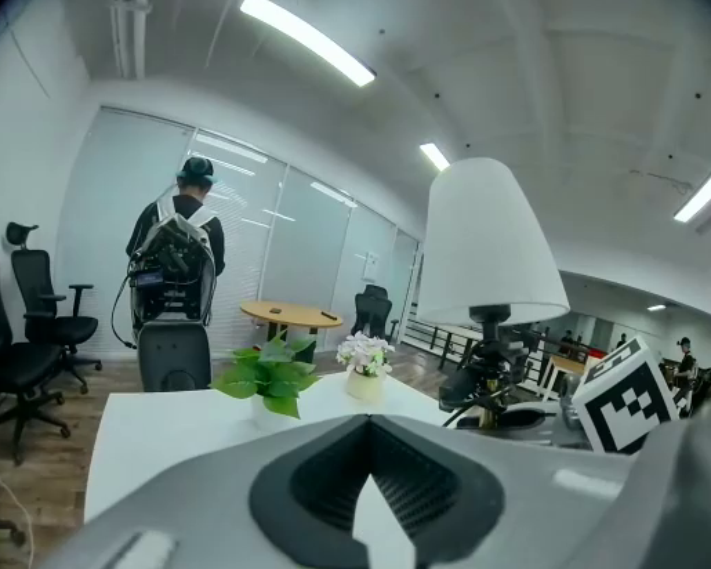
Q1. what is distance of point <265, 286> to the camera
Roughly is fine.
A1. About 227 cm.

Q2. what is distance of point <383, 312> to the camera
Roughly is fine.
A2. About 249 cm.

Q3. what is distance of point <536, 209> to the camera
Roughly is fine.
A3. About 270 cm.

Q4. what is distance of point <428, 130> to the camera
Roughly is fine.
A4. About 256 cm.

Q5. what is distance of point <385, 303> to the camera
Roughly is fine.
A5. About 248 cm.

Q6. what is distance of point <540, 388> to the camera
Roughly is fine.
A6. About 229 cm.

